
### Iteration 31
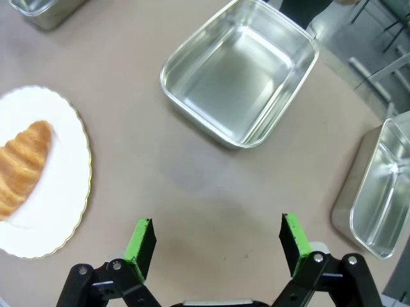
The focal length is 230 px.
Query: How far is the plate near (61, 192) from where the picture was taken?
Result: 23.1 centimeters

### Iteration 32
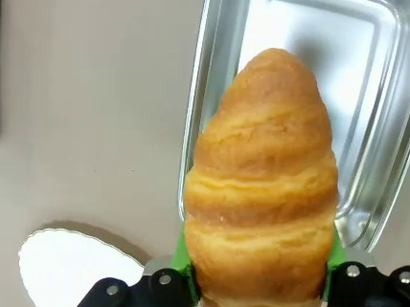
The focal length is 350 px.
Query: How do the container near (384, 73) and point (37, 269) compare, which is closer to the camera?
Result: the container near (384, 73)
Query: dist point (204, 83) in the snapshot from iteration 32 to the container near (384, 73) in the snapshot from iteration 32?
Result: 12.0 centimeters

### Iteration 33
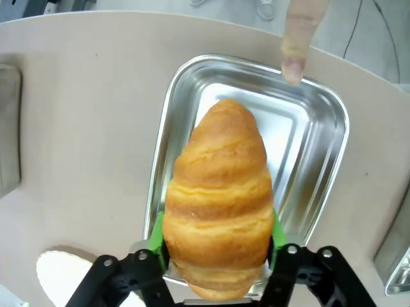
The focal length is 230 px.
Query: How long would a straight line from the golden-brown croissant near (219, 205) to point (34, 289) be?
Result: 49.4 centimeters
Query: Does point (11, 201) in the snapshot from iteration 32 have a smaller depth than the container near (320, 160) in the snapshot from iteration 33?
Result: no
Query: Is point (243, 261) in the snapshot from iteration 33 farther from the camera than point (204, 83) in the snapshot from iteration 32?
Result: no
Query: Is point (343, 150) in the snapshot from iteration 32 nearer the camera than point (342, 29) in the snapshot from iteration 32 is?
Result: no
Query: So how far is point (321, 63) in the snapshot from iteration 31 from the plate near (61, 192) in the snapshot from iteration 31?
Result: 40.7 centimeters
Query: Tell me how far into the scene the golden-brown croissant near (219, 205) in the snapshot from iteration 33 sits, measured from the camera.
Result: 10.2 centimeters
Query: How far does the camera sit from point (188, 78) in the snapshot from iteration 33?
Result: 15.1 centimeters
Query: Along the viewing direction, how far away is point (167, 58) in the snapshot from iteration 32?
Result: 24.0 centimeters
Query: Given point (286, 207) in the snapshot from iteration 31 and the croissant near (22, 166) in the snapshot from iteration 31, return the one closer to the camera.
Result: the croissant near (22, 166) in the snapshot from iteration 31
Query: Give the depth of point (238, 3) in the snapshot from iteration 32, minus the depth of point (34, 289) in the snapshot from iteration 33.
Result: -12.3 centimeters
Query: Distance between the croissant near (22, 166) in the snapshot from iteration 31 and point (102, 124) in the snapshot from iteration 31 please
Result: 11.1 centimeters
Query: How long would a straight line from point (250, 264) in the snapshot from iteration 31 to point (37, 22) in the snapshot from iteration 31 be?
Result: 44.8 centimeters
